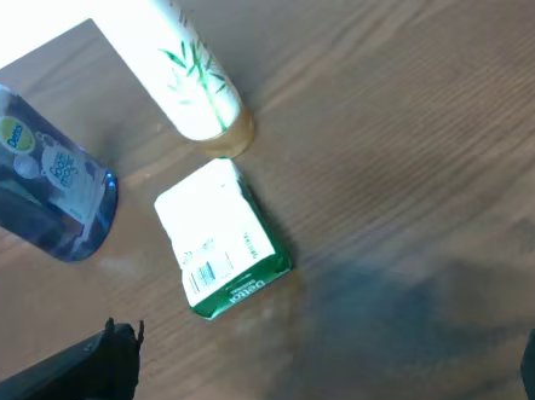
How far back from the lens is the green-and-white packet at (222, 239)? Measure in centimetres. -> 21.4 centimetres.
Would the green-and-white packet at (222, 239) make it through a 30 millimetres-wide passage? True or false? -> False.
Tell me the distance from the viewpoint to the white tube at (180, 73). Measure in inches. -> 9.3 inches.
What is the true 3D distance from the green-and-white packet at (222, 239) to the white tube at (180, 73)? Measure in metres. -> 0.106 metres.
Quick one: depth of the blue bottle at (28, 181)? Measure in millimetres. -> 234 millimetres.
